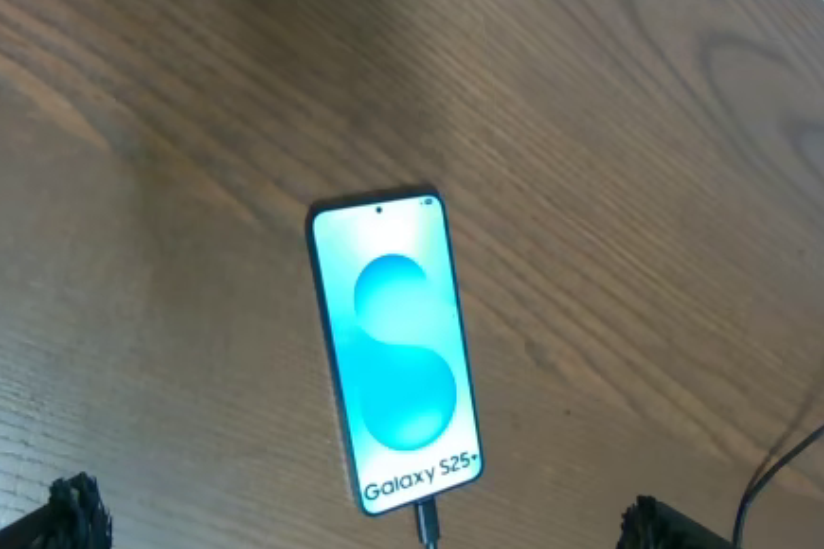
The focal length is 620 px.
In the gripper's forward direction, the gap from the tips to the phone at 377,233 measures 8.7 inches.
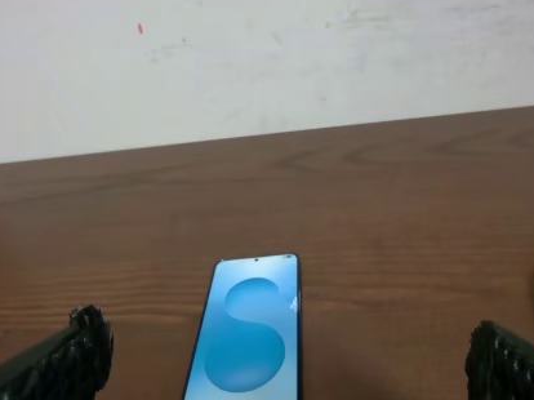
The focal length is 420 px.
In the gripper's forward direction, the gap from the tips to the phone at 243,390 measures 4.3 inches.
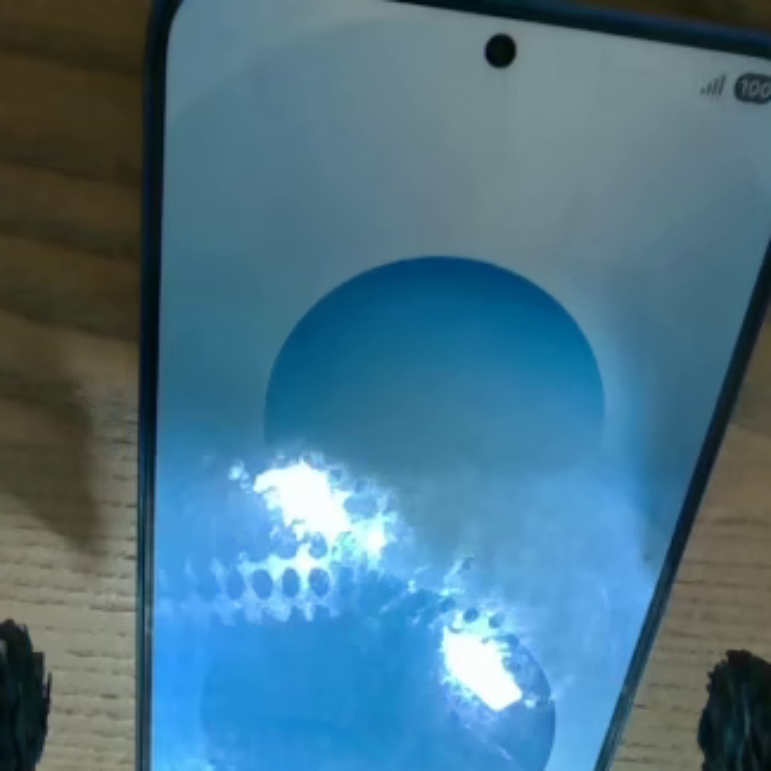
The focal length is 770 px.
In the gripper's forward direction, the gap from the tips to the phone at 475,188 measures 0.9 inches.
